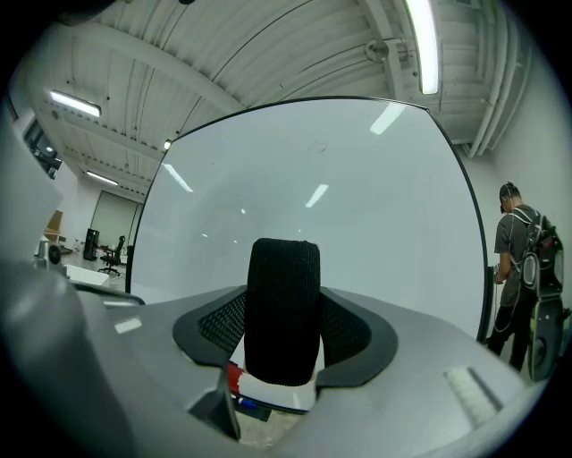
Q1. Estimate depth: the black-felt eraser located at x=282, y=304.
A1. ~84 mm

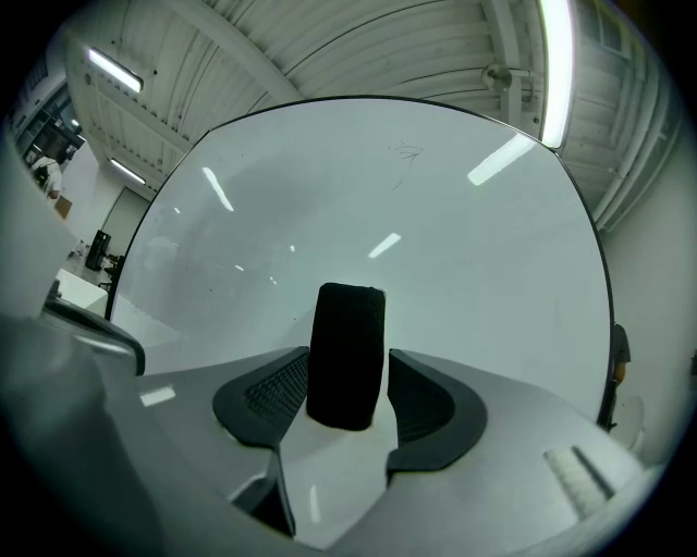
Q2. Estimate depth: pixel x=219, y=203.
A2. ~210 mm

